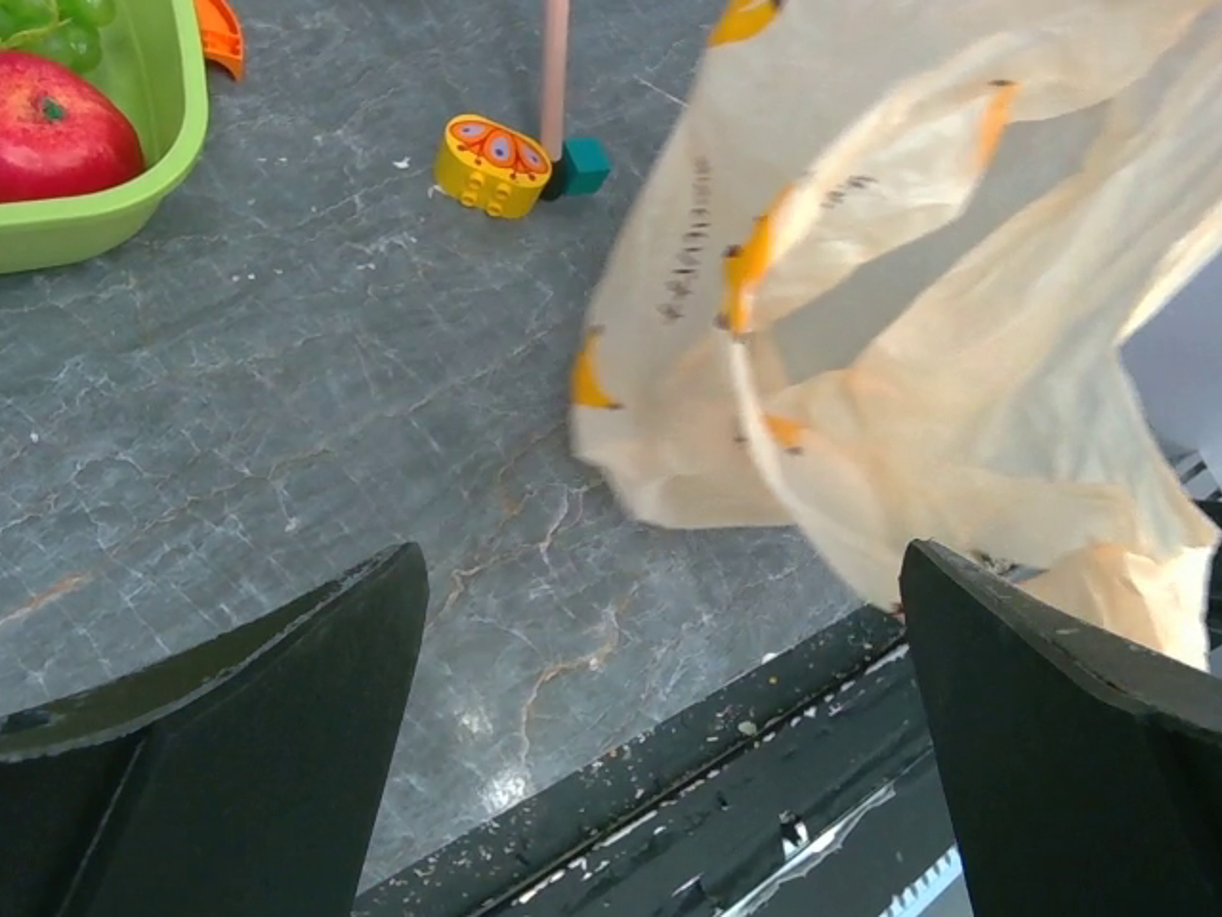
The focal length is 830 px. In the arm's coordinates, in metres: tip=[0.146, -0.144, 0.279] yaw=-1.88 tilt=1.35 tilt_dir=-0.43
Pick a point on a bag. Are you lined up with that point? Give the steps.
Bag: at (955, 176)
Spot straight below the gripper: (387, 734)
Error right in the image ≈ 0.117 m
Error up in the image ≈ 0.158 m
Image right, in the arm's axes = (cos(yaw), sin(yaw)) = (cos(-1.88), sin(-1.88)) = (-0.304, -0.953)
Image up, in the arm's axes = (-sin(yaw), cos(yaw)) = (0.953, -0.304)
Move = error right × image right + error up × image up = 0.117 × (-0.304, -0.953) + 0.158 × (0.953, -0.304) = (0.115, -0.160) m
New position = tip + move = (0.146, -0.144) + (0.115, -0.160) = (0.261, -0.304) m
Length of the move = √(0.115² + (-0.160)²) = 0.197 m
Lined up (within 0.02 m)? 0.197 ≥ 0.02, so no
